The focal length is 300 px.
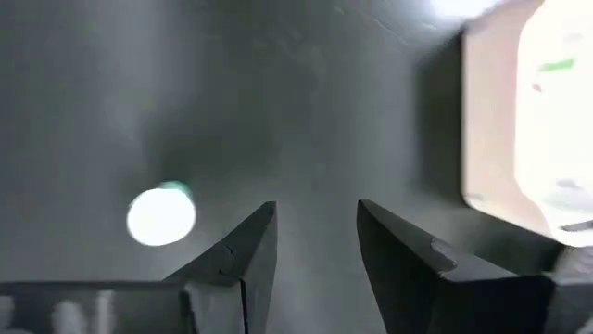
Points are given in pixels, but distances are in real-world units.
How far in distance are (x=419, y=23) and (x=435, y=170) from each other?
4.94 inches

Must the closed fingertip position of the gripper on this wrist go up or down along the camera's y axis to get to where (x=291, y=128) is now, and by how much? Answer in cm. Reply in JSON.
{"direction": "up", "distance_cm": 4.6}

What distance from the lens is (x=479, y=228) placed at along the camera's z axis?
281 mm

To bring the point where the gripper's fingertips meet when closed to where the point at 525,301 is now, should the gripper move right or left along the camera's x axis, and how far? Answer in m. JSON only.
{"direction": "right", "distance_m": 0.020}

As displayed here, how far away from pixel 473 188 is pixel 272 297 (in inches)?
7.71

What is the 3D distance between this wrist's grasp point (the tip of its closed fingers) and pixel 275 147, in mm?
120

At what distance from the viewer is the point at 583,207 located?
27.1 cm

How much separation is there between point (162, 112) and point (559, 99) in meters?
0.37

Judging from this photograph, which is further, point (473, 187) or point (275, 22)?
point (473, 187)

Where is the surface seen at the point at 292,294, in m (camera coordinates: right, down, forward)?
(-0.002, 0.100, 0.232)

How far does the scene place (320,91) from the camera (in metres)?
0.23

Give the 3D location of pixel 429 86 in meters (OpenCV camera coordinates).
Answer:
(0.115, -0.067, 0.258)

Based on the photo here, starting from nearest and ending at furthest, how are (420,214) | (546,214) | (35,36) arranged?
(35,36)
(546,214)
(420,214)

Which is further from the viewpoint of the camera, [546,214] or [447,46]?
[447,46]

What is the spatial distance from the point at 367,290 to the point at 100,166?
220 mm

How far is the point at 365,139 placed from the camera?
243 millimetres

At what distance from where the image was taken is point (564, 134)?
30.4cm

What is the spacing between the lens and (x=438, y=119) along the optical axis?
263 millimetres

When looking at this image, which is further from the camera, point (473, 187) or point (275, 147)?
point (473, 187)

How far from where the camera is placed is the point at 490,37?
0.24 meters

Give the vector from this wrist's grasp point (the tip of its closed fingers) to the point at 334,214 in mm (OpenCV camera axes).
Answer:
(20, 21, 130)

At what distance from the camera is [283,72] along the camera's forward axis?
0.726 ft

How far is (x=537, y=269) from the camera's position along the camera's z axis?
0.994ft

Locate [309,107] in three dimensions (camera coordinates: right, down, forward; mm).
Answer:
(11, -44, 229)

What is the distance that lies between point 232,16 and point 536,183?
321mm

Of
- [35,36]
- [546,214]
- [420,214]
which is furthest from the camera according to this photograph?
[420,214]

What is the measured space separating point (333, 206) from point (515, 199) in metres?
0.14
